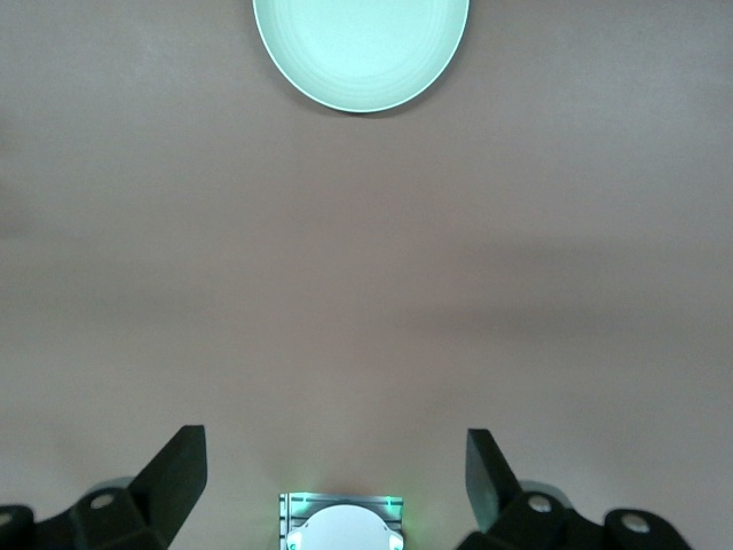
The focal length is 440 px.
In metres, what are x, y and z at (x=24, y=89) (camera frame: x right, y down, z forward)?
(-0.395, -0.214, 0.504)

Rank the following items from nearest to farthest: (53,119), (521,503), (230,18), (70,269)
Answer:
(521,503), (230,18), (53,119), (70,269)

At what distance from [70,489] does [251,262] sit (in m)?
0.487

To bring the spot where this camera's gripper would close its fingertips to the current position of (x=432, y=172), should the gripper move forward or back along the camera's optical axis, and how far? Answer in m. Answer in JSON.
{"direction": "forward", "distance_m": 0.375}

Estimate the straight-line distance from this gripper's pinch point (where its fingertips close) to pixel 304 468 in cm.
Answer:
57.3

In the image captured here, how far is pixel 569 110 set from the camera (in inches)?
20.38

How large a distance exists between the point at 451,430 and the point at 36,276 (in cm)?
61.1

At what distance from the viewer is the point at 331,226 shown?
55.9cm

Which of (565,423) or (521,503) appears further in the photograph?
(565,423)

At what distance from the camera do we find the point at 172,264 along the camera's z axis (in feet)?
1.878

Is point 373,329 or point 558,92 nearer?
point 558,92

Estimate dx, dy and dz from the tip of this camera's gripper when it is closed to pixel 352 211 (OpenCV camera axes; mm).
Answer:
(-11, -141, 389)

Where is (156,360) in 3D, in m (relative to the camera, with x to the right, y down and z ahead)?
(-0.298, 0.117, 0.617)

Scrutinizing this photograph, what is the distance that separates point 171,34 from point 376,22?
0.228 metres

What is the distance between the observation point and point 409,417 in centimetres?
65.2

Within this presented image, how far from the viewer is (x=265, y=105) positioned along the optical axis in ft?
1.682

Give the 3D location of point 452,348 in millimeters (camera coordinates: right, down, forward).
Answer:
(116, 100, 616)

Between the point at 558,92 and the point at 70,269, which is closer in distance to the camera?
the point at 558,92

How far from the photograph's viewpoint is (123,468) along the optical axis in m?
0.676

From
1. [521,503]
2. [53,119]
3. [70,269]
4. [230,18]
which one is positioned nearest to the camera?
[521,503]

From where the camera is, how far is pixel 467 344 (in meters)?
0.614

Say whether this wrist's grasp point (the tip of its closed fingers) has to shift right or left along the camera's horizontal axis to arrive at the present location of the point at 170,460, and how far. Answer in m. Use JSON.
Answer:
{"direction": "left", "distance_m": 0.046}

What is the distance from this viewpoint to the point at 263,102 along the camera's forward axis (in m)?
0.511

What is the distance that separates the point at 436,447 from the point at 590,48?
56.4 cm

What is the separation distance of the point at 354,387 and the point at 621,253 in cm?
40.2

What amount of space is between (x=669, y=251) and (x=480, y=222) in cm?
25.5

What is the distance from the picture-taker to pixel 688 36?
1.619 ft
